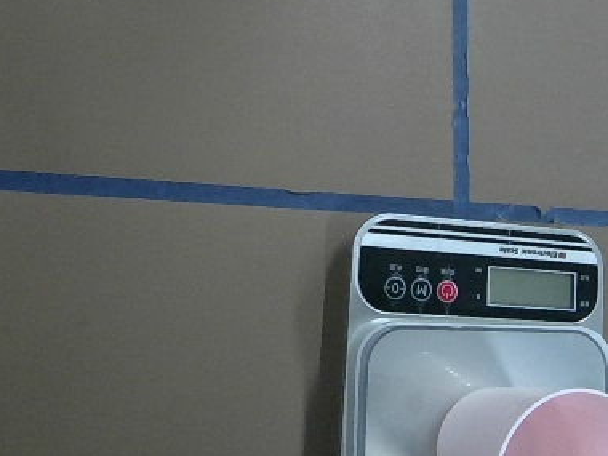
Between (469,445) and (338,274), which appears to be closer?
(469,445)

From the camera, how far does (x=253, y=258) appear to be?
396 millimetres

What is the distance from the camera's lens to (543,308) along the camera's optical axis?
0.406 meters

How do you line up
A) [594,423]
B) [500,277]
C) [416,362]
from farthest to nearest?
1. [500,277]
2. [416,362]
3. [594,423]

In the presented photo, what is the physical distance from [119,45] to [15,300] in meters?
0.137

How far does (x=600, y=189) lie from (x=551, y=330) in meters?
0.105

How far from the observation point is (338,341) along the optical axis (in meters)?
0.403

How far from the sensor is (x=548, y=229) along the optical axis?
1.346ft

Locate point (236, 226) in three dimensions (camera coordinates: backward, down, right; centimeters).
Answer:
(-39.5, -0.1, -3.5)

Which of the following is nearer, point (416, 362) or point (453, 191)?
point (416, 362)

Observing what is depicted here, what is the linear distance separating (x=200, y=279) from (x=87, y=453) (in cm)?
9.7

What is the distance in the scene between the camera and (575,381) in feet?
1.290

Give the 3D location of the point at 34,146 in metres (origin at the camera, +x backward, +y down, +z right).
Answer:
(-0.377, -0.041, -0.133)

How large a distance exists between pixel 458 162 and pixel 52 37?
229 mm

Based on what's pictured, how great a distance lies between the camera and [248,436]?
0.390 metres

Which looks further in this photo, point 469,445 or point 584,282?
point 584,282

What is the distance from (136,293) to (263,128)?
0.351ft

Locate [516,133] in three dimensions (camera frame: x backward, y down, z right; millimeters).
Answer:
(-432, -56, 126)

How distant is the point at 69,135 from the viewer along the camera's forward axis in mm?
381

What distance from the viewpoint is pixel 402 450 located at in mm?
372

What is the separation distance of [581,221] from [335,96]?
0.167 metres

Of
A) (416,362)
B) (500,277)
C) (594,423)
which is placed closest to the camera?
(594,423)

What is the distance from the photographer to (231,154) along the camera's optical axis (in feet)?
1.301
